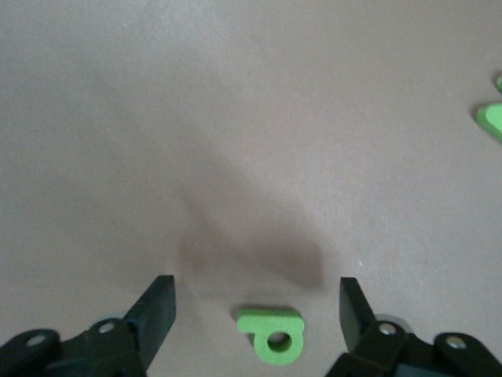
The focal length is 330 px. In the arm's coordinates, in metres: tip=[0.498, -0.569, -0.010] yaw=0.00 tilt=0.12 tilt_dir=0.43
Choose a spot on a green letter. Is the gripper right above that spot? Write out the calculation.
Green letter: pixel (272, 336)
Where the gripper would land: (256, 300)
Error right in the image: about 0.007 m
Error up in the image: about -0.016 m
Image right, in the arm's axes = (cos(yaw), sin(yaw)) = (cos(0.00), sin(0.00)) = (1.000, 0.000)
Image up, in the arm's axes = (-sin(yaw), cos(yaw)) = (0.000, 1.000)
Move = error right * image right + error up * image up = 0.007 * (1.000, 0.000) + (-0.016) * (0.000, 1.000) = (0.007, -0.016) m
New position = tip + move = (0.498, -0.569) + (0.007, -0.016) = (0.505, -0.585) m
Length of the move = sqrt(0.007^2 + (-0.016)^2) = 0.017 m
Lined up (within 0.02 m)? 0.017 < 0.02, so yes
